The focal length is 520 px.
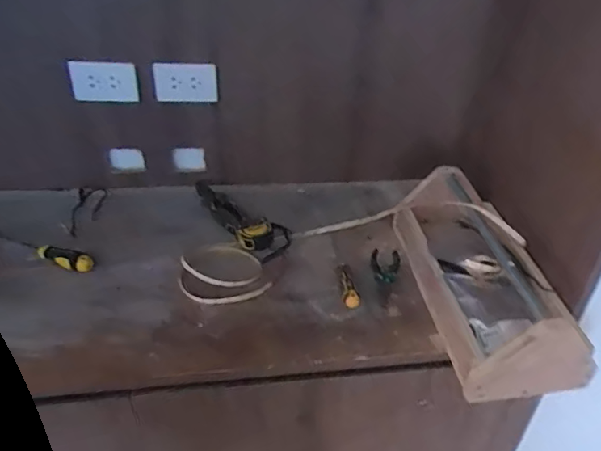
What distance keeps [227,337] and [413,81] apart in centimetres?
64.1

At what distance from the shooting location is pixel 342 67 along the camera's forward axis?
1034 millimetres

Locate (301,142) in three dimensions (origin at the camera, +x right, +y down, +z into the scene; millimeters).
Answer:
(4, -187, 1178)

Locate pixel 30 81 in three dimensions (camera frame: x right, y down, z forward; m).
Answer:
(-0.520, -0.279, 1.042)

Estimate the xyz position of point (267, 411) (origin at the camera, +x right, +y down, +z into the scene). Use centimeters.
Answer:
(-5.2, 30.1, 84.5)

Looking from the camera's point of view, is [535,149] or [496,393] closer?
[496,393]

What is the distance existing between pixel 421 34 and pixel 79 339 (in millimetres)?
814

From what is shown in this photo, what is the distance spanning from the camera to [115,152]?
1148 millimetres

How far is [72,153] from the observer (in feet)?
3.752

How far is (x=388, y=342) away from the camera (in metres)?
0.850

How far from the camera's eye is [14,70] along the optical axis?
1.026m

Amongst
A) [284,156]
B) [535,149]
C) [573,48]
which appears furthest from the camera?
[284,156]

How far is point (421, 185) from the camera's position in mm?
1049

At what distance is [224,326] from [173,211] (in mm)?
344

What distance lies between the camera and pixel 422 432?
3.189 ft

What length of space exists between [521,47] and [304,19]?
1.398 feet

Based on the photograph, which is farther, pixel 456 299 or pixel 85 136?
pixel 85 136

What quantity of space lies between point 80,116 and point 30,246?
28.0cm

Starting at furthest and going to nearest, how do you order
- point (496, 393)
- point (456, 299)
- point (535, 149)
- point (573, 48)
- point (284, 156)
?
point (284, 156)
point (535, 149)
point (573, 48)
point (456, 299)
point (496, 393)

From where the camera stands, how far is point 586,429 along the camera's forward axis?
1.150m

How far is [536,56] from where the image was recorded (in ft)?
3.187

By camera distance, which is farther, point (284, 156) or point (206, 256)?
point (284, 156)

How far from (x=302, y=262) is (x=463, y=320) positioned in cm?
33.1
